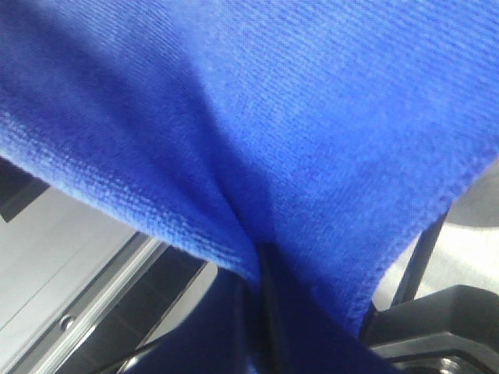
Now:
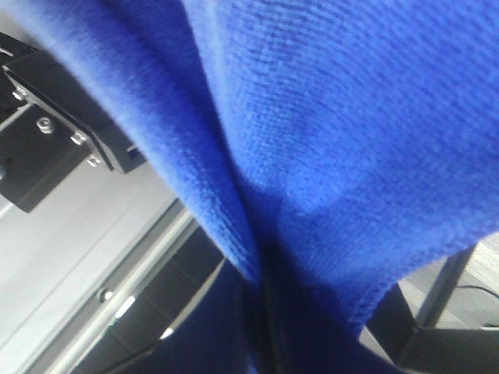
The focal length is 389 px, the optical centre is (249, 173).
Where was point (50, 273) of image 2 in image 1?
[14, 295]
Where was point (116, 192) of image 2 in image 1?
[86, 213]
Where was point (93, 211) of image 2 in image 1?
[62, 232]
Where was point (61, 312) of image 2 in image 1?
[25, 337]
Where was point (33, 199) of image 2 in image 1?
[12, 207]
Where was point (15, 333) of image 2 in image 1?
out of view
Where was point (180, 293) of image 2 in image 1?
[151, 311]
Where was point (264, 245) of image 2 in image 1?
moved
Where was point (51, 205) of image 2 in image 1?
[18, 225]
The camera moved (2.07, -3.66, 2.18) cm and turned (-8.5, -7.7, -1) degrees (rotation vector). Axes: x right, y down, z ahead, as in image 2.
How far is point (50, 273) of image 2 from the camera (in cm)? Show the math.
Match in image 1: (14, 295)
Lens distortion: small
With the camera's turn undone = (14, 295) rotated by (8.5, 7.7, 1) degrees = (85, 225)
Shift in y = 225 - 273 = -48 px
Pixels from centre = 225 - 173 = 52 px
Depth = (focal length * move down - pixels from centre * move ahead) / shift = (389 * (-3.66) - 52 * 2.18) / (-48) = (-1423.74 - 113.36) / (-48) = -1537.1 / (-48) = 32.0 cm
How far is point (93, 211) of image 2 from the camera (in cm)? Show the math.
Match in image 1: (62, 232)
Lens distortion: small
With the camera's turn undone = (62, 232) rotated by (8.5, 7.7, 1) degrees = (124, 170)
Shift in y = 170 - 211 = -41 px
Pixels from centre = 170 - 173 = -3 px
Depth = (focal length * move down - pixels from centre * move ahead) / shift = (389 * (-3.66) - (-3) * 2.18) / (-41) = (-1423.74 - (-6.54)) / (-41) = -1417.2 / (-41) = 34.6 cm
